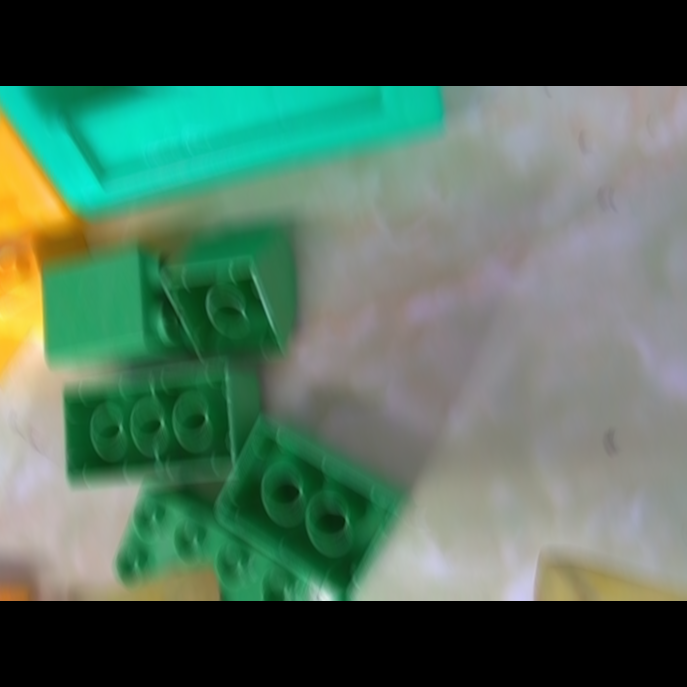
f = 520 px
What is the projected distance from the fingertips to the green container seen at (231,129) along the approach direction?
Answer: roughly 9.5 cm
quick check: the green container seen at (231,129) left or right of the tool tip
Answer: left
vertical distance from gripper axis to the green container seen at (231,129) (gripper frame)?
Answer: up by 7.6 cm
